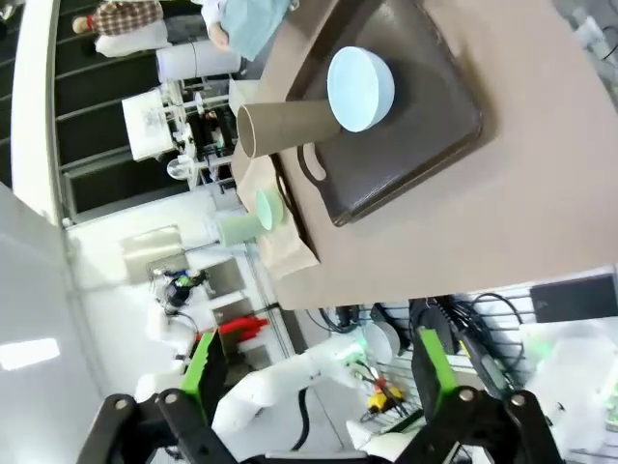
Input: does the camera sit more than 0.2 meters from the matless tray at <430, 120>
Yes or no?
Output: yes
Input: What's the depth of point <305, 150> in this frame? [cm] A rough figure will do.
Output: 72
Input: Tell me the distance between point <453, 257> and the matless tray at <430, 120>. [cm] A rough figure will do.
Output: 18
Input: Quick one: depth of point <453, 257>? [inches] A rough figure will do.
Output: 17
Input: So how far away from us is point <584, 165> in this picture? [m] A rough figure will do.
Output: 0.24
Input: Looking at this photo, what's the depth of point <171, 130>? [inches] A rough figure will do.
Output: 132
